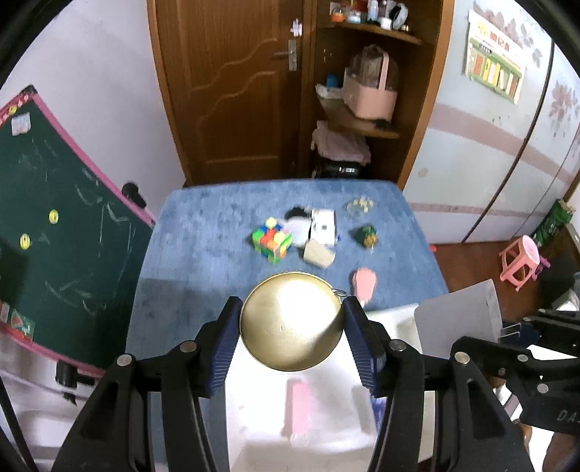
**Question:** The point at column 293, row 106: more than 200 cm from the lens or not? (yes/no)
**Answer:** No.

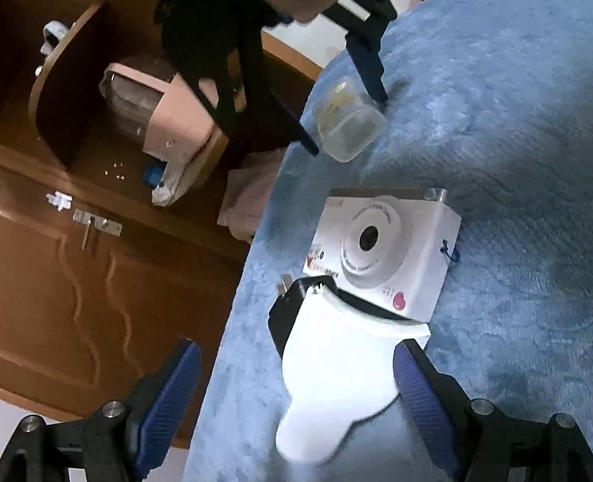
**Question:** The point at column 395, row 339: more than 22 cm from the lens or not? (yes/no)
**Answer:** No.

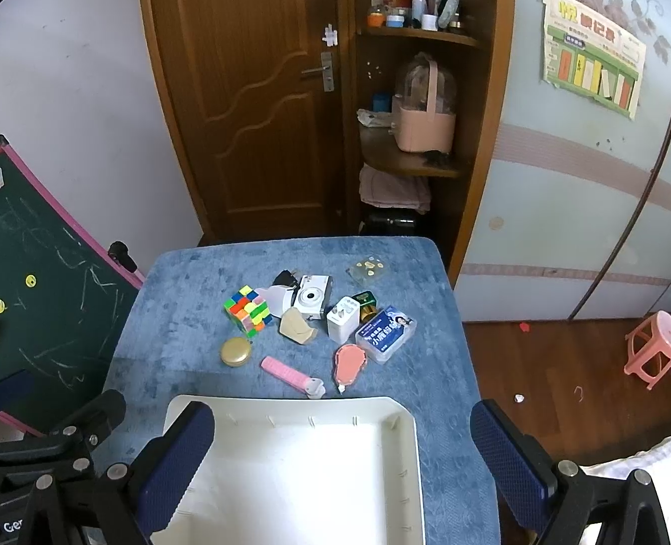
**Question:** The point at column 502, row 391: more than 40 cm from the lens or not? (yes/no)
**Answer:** Yes.

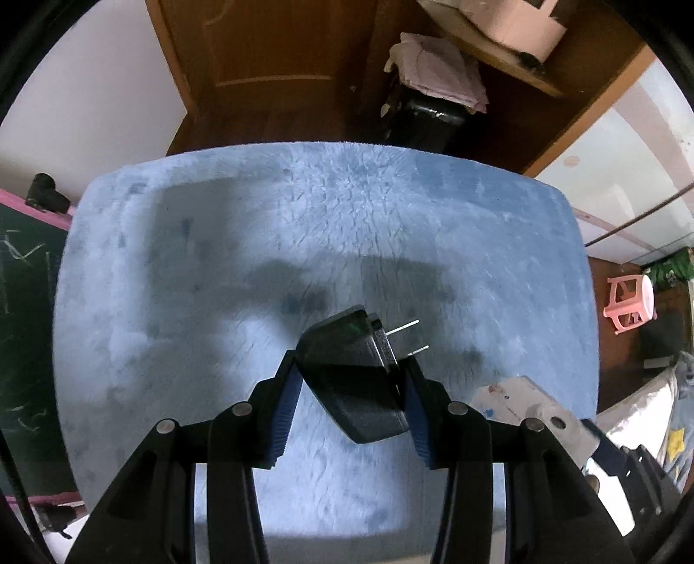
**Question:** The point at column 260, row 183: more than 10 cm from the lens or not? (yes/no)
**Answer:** Yes.

